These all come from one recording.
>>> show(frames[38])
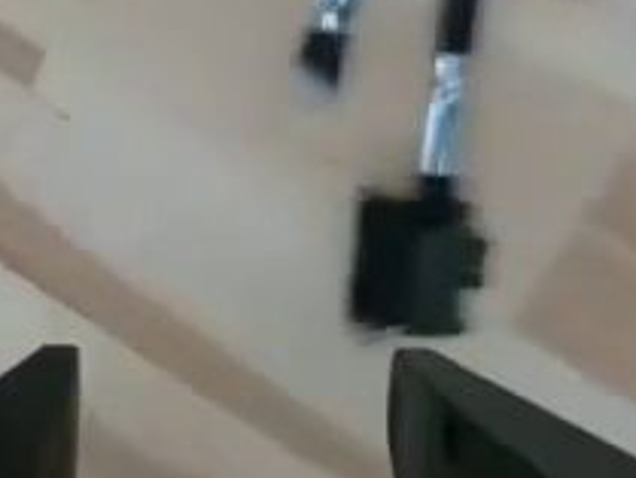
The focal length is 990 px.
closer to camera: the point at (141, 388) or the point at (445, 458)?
the point at (445, 458)
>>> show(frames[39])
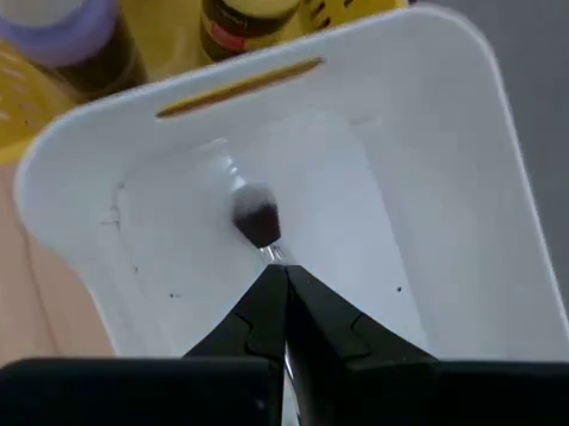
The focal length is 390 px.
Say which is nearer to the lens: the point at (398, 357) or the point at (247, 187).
the point at (398, 357)
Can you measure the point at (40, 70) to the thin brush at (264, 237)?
11.1cm
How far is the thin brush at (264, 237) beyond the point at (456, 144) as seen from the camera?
4.3cm
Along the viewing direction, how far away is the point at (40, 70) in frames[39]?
10.8cm
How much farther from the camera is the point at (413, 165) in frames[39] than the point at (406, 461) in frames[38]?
6.1cm
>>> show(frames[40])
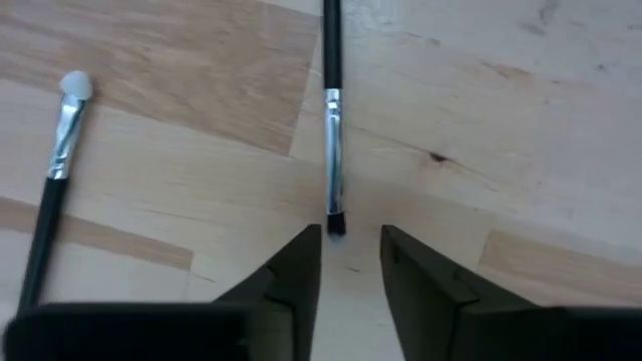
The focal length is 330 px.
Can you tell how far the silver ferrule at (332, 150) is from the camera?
10.9cm
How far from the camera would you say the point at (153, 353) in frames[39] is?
17.2cm
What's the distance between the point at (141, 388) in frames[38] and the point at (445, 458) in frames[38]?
11.7cm
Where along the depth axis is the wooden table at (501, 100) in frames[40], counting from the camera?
10.3cm
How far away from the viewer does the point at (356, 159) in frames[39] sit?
19.0cm
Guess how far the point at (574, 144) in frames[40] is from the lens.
10.3cm
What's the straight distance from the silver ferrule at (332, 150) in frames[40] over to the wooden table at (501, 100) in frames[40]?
5.6cm
